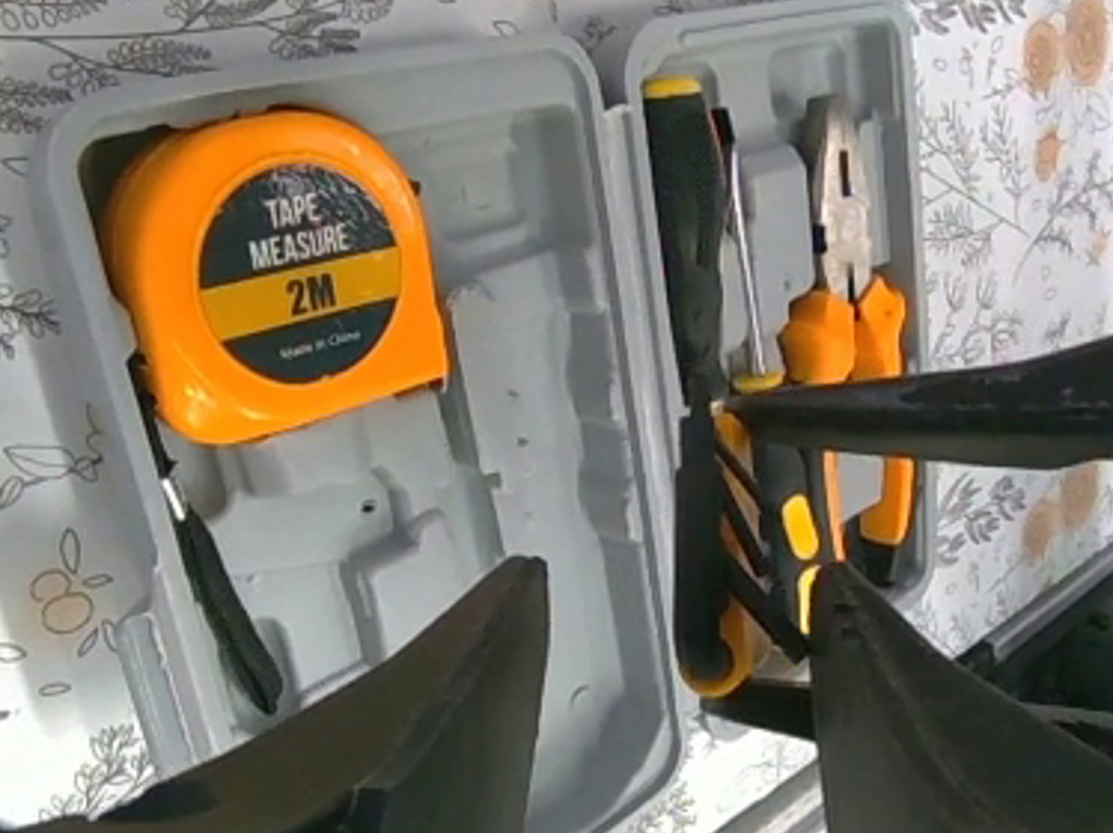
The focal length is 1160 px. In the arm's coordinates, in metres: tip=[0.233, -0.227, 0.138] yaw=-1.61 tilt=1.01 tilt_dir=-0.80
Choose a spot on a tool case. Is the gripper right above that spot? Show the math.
Tool case: at (358, 522)
Where the gripper would land: (670, 579)
Offset right in the image ≈ 0.026 m (as if seen from straight overhead; perspective puts the point's pixel left of the landing spot)
Offset up in the image ≈ -0.021 m (as if seen from straight overhead; perspective puts the point's pixel above the landing spot)
Image right, in the arm's axes = (cos(yaw), sin(yaw)) = (cos(-1.61), sin(-1.61)) = (-0.039, -0.999)
Image up, in the arm's axes = (-sin(yaw), cos(yaw)) = (0.999, -0.039)
Move = offset right · image right + offset up · image up = 0.026 · (-0.039, -0.999) + (-0.021) · (0.999, -0.039) = (-0.022, -0.025) m
Target = tip + move = (0.233, -0.227) + (-0.022, -0.025) = (0.211, -0.252) m
Length of the move = √((-0.022)² + (-0.025)²) = 0.033 m
Lined up (within 0.02 m)? 0.033 ≥ 0.02, so no
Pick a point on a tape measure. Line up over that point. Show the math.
Tape measure: at (266, 239)
Where the gripper would land: (670, 579)
Offset right in the image ≈ 0.001 m
Offset up in the image ≈ 0.040 m
Image right, in the arm's axes = (cos(yaw), sin(yaw)) = (cos(-1.61), sin(-1.61)) = (-0.039, -0.999)
Image up, in the arm's axes = (-sin(yaw), cos(yaw)) = (0.999, -0.039)
Move = offset right · image right + offset up · image up = 0.001 · (-0.039, -0.999) + 0.040 · (0.999, -0.039) = (0.040, -0.003) m
Target = tip + move = (0.233, -0.227) + (0.040, -0.003) = (0.273, -0.230) m
Length of the move = √(0.040² + (-0.003)²) = 0.040 m
Already lined up (within 0.02 m)? 0.040 ≥ 0.02, so no
